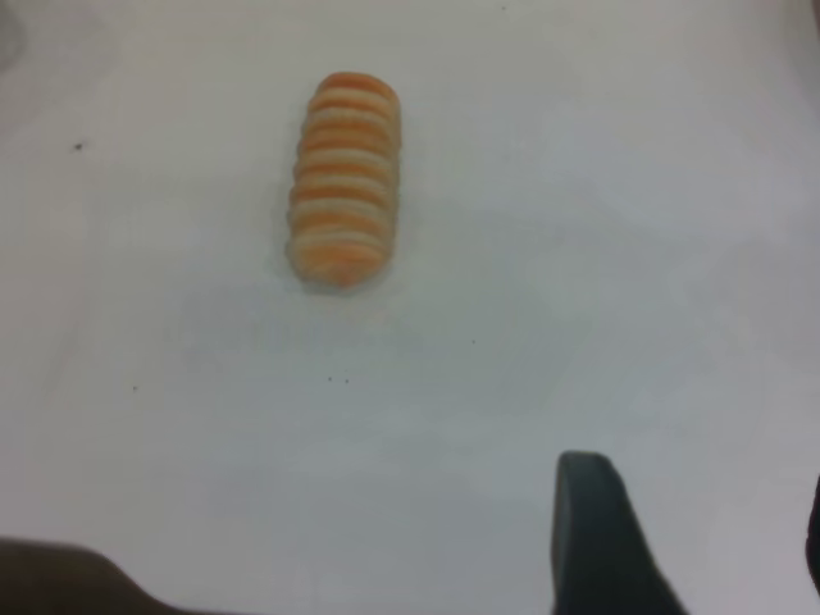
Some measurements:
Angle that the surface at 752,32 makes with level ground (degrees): 0°
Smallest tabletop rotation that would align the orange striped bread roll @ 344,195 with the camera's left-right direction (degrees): 87°
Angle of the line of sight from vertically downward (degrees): 27°
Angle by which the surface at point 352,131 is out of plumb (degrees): 87°
